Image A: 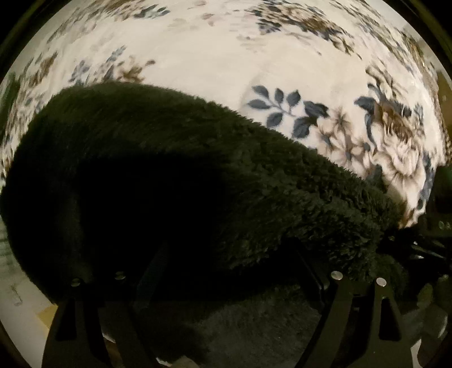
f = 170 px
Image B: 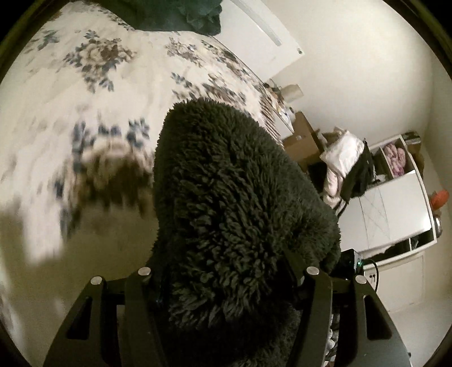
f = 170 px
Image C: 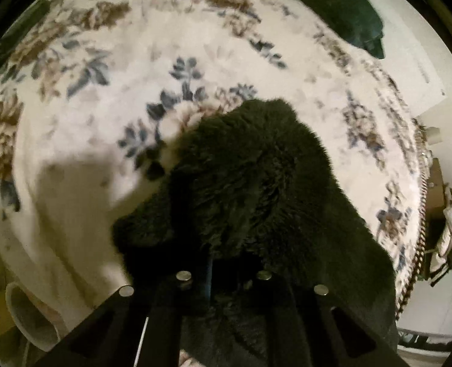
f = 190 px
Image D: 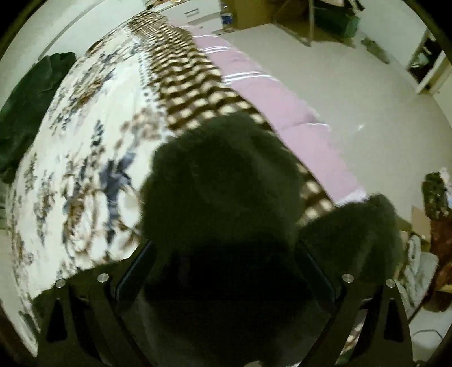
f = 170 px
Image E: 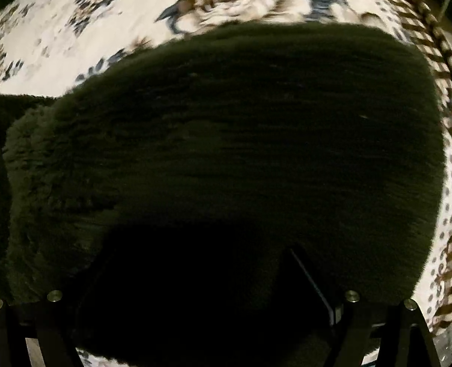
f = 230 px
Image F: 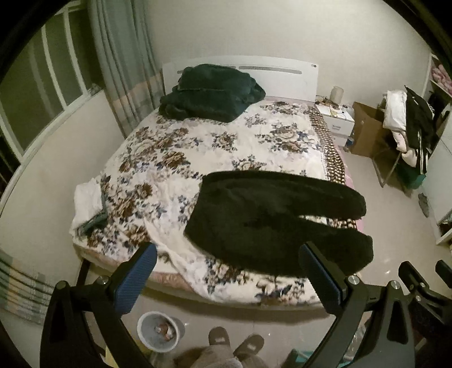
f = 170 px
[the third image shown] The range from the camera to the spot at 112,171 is 150 mm.
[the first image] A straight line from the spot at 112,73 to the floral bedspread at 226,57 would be 150 mm long.
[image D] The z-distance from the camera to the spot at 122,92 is 89 mm.
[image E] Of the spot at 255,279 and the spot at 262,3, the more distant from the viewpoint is the spot at 262,3.
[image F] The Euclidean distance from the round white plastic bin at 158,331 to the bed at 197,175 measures 995 mm.
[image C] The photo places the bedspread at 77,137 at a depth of 141 mm.
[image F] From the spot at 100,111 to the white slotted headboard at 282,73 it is 1826 mm.
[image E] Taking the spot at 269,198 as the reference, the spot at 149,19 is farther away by 188 mm.
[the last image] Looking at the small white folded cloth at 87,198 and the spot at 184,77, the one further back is the spot at 184,77.
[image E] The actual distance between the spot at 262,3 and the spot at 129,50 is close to 221 mm.
